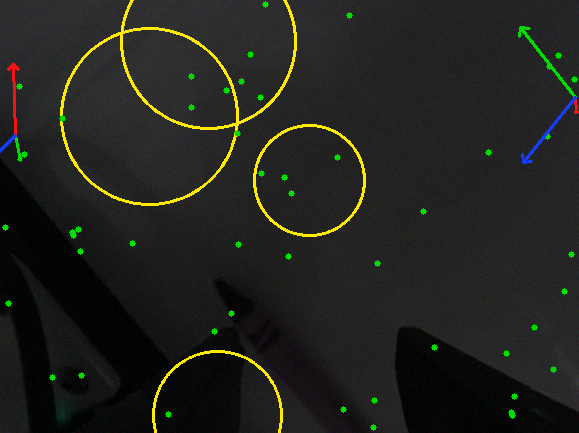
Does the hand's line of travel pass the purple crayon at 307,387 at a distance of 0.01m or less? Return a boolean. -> false
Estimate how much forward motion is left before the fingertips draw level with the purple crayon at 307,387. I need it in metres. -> 0.027m
